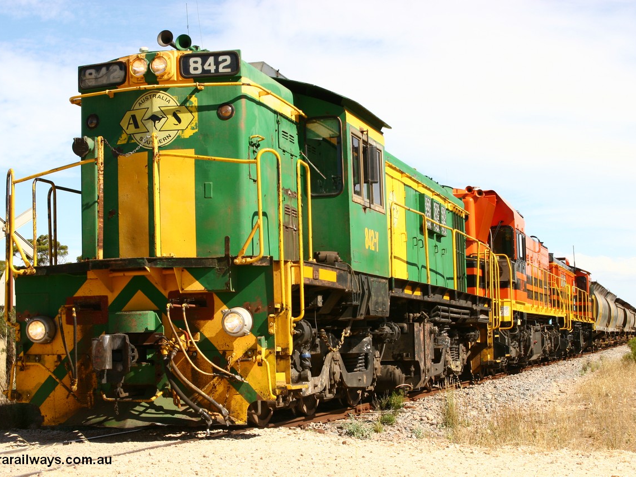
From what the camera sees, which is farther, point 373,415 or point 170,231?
point 373,415

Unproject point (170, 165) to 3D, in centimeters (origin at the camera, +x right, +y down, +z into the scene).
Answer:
(-151, -75, 753)

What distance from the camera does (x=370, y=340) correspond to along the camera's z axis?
954 cm

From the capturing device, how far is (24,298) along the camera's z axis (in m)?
7.65

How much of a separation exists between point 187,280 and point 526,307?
13090mm

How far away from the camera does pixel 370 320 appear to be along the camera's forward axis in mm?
10129

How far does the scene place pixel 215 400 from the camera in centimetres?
695

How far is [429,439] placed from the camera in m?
7.68

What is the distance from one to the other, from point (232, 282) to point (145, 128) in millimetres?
1945

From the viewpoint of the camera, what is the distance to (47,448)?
6609mm

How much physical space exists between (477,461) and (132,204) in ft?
13.7

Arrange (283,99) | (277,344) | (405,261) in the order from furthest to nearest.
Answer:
1. (405,261)
2. (283,99)
3. (277,344)

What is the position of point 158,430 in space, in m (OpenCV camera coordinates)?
(-1.68, 2.02, 7.72)

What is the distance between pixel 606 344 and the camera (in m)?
37.7

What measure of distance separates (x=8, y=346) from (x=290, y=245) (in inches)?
196

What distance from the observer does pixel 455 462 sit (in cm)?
630

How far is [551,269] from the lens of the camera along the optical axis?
24994 millimetres

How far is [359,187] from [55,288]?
144 inches

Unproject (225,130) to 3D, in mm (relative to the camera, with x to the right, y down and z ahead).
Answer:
(-949, -1116, 7584)

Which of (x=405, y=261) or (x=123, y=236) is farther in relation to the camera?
(x=405, y=261)

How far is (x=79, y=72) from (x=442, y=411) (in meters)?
5.81

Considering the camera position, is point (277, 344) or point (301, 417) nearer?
point (277, 344)

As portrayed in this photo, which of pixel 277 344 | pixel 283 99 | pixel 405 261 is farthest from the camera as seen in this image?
pixel 405 261
